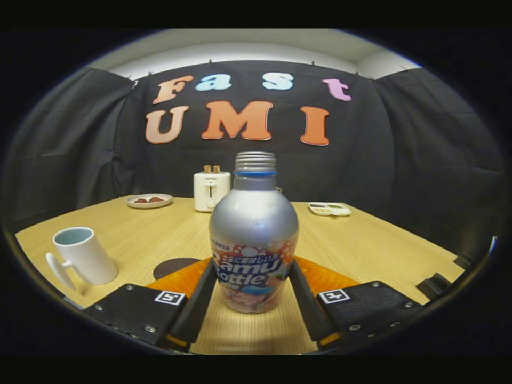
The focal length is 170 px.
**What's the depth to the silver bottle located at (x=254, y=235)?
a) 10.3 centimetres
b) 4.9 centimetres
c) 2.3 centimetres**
a)

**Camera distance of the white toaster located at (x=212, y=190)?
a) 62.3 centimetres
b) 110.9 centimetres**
a)

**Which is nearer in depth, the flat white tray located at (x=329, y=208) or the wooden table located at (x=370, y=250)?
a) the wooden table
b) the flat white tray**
a)

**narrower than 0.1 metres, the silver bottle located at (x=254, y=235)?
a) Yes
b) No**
a)

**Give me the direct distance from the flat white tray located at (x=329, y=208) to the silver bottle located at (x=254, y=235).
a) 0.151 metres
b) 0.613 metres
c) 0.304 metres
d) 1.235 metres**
b)

